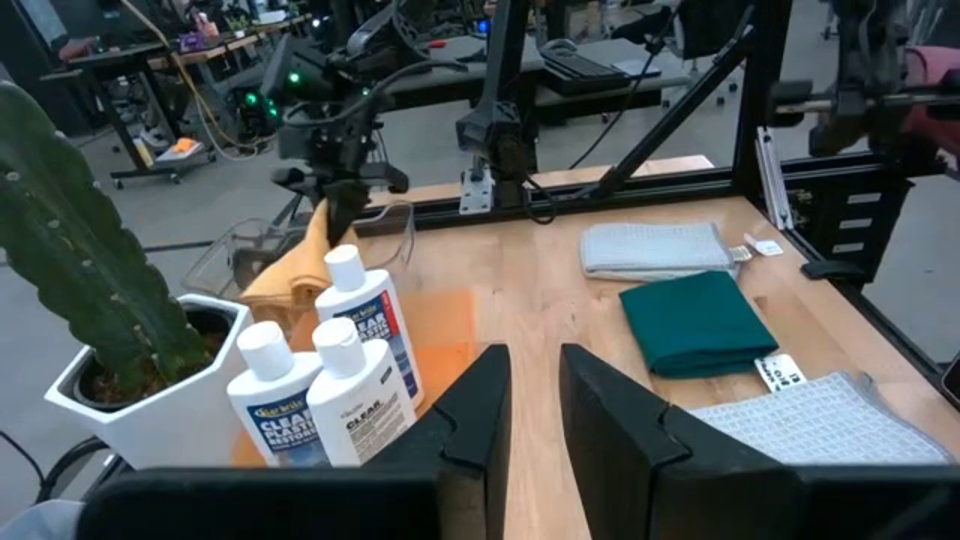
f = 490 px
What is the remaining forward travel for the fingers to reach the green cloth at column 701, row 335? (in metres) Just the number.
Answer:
0.318
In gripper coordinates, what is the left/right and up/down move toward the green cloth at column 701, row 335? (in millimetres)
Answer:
195 to the right / 156 down
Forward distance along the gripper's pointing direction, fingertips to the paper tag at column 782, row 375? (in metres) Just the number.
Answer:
0.281
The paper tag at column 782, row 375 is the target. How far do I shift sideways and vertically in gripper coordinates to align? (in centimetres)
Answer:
25.7 to the right / 17.8 down
